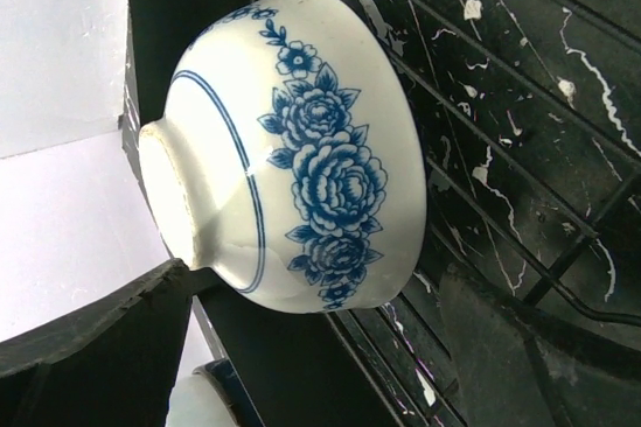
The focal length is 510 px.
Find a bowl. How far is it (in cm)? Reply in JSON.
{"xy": [281, 162], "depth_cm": 12.9}
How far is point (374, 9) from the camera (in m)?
0.18
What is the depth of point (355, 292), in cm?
15.0
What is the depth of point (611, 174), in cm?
12.4
